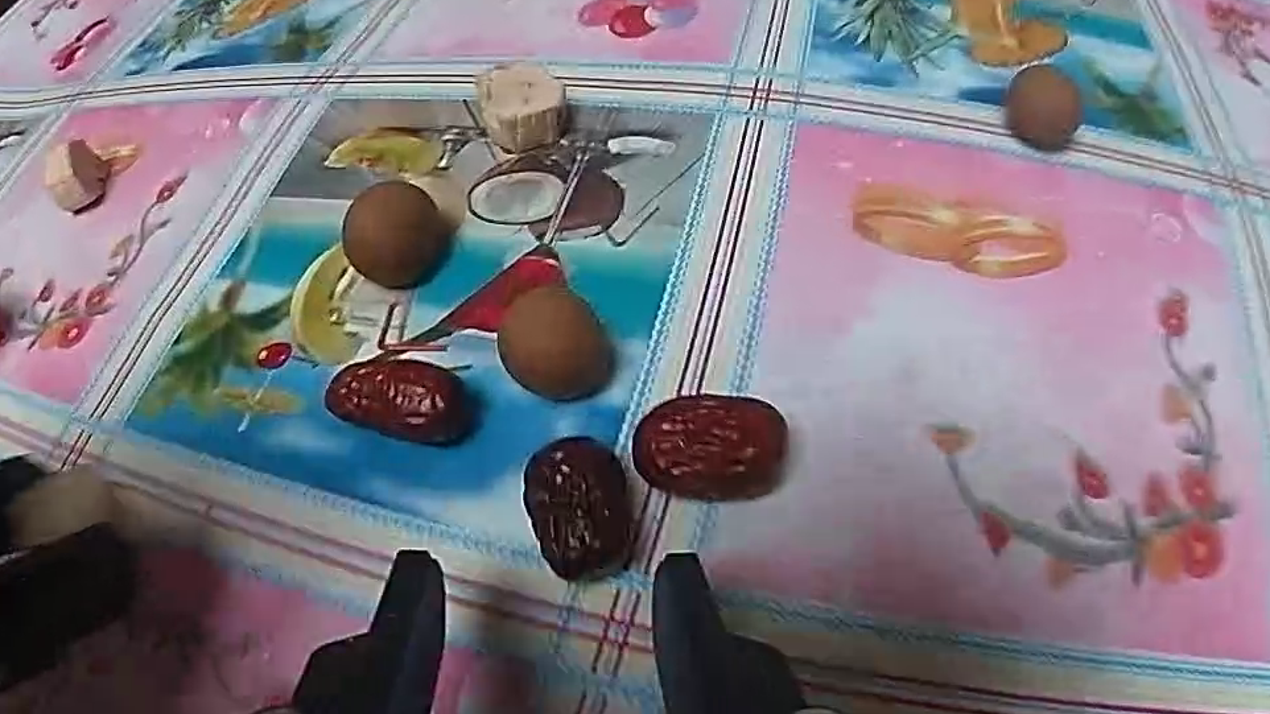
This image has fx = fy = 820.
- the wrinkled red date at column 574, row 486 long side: 1.0 inches
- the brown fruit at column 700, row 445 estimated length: 1.1 inches
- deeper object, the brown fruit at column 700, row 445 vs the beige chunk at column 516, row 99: The beige chunk
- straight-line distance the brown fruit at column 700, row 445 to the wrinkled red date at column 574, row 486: 0.9 inches
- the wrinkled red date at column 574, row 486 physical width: 0.7 inches
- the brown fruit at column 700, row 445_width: 0.7 inches
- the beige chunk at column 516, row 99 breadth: 0.9 inches
